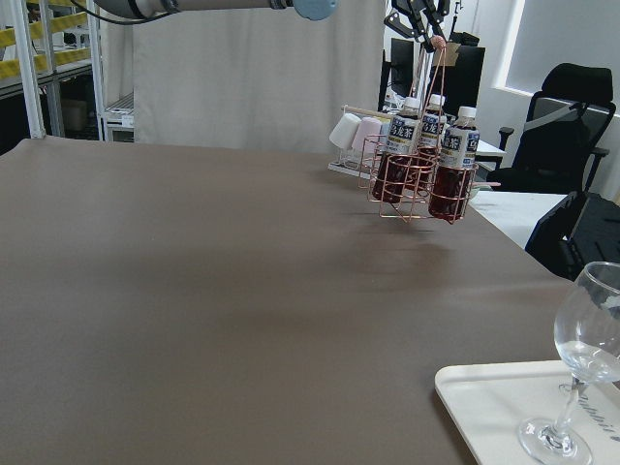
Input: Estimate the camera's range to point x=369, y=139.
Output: about 1.20 metres
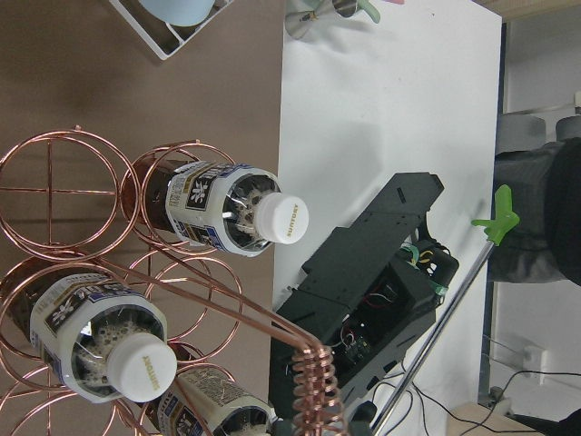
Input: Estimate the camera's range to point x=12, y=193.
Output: about 0.38 metres
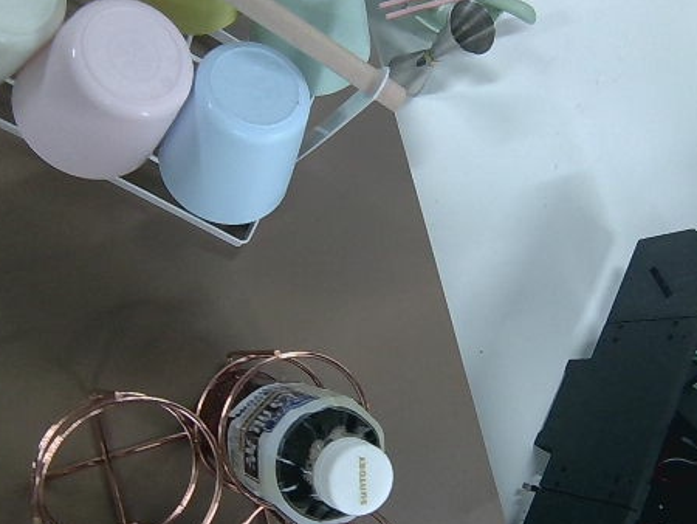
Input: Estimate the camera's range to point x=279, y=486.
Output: about 0.37 metres
